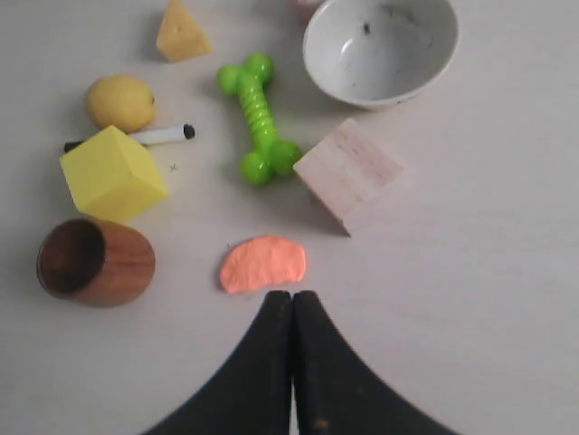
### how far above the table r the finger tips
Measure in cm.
25.0

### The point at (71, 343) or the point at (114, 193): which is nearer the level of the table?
point at (71, 343)

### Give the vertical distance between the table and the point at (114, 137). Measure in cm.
5.9

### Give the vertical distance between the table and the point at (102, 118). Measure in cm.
4.3

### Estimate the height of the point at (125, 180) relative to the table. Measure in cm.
5.8

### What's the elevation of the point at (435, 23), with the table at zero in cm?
3.6

